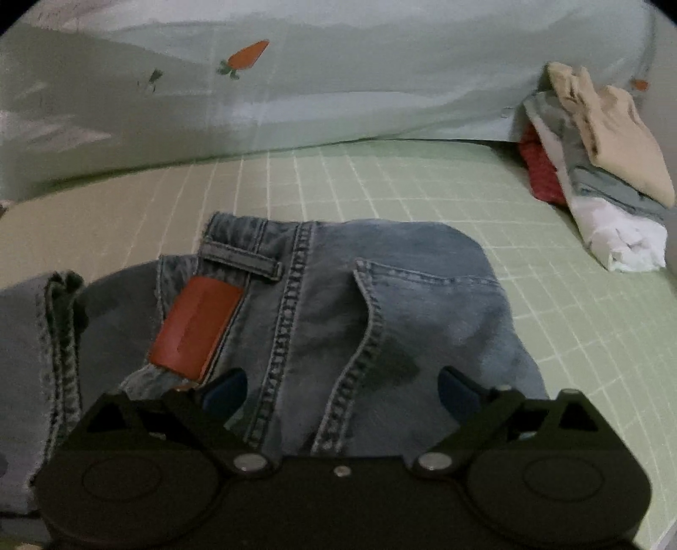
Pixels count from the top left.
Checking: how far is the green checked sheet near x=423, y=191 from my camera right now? 379 mm.
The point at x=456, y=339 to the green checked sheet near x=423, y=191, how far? 265 mm.
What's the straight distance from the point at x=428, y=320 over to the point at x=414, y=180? 282 mm.
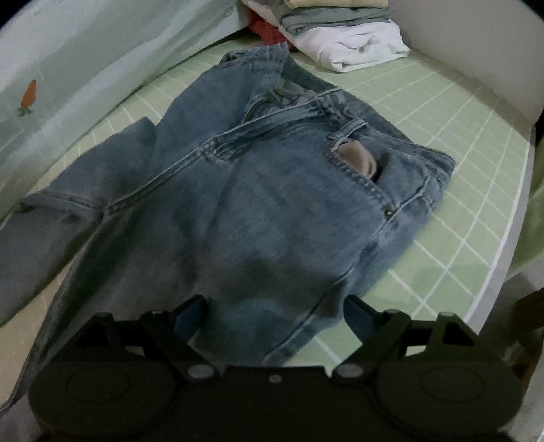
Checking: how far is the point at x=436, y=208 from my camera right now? 202 mm.
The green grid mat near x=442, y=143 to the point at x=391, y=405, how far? 308 mm.
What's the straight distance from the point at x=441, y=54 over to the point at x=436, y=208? 455 mm.
